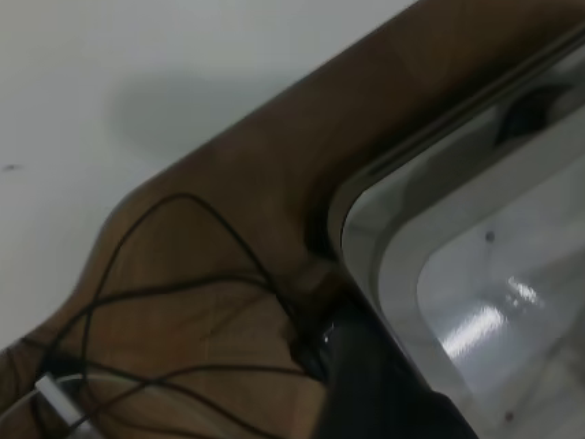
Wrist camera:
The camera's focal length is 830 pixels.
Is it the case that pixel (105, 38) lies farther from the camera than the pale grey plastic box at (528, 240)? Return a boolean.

False

